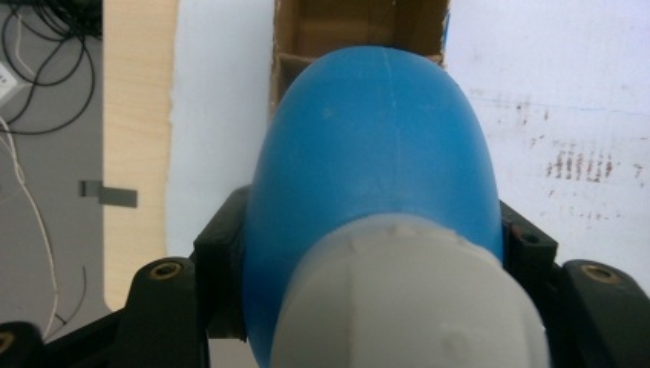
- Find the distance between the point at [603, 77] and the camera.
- 353mm.
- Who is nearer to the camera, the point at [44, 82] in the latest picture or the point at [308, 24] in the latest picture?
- The point at [308, 24] in the latest picture.
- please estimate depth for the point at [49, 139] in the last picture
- 1039mm.
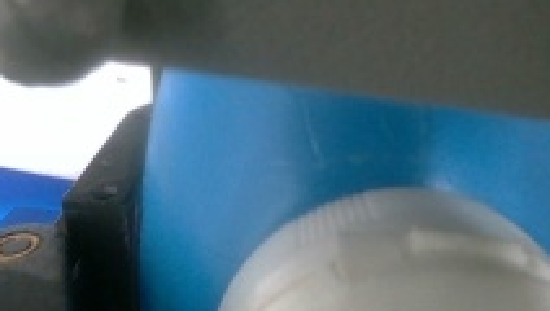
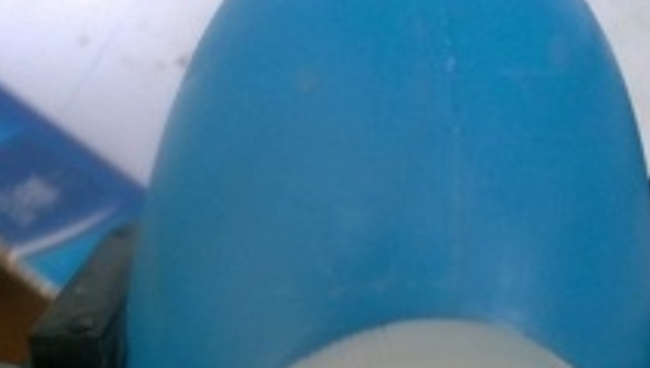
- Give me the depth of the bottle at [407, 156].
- 71mm.
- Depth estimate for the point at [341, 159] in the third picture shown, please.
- 71mm.
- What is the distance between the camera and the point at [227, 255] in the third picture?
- 71mm.
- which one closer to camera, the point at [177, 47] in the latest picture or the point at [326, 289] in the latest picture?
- The point at [326, 289] in the latest picture.
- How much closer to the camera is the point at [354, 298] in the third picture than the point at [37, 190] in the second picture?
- 294mm.
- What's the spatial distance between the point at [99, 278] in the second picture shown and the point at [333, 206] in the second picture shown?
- 36mm.
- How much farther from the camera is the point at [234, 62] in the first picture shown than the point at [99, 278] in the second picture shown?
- 277mm.
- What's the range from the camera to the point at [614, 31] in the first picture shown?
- 346mm.
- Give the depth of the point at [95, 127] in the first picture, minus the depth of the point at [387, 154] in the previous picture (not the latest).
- 968mm.
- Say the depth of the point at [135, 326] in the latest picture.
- 76mm.
